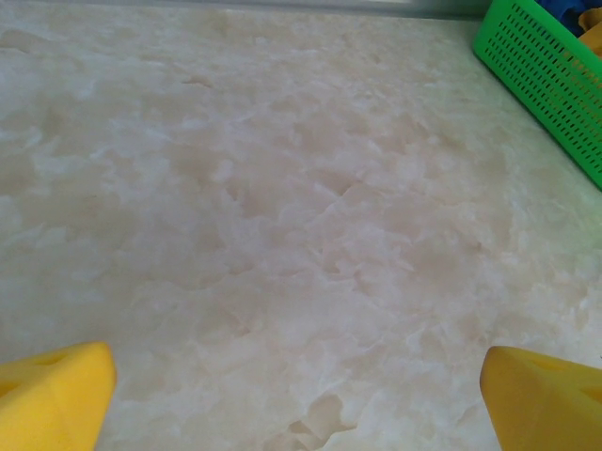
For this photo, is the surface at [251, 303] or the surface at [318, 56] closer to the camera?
the surface at [251, 303]
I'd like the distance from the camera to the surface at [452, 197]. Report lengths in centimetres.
~37cm
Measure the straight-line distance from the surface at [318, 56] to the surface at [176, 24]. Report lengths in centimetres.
~16cm
